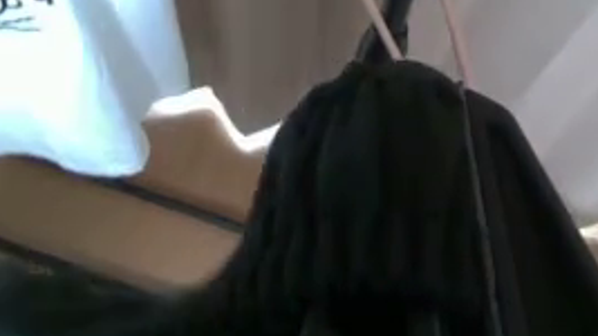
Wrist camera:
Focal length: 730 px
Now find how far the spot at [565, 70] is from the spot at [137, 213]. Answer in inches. roughly 30.0 in
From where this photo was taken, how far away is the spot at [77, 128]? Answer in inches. roughly 35.2 in
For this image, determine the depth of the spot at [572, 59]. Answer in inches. roughly 34.4 in
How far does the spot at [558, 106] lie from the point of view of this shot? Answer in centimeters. roughly 98.9 cm
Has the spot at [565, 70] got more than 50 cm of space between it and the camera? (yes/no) yes
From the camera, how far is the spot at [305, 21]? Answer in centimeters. roughly 107.2 cm
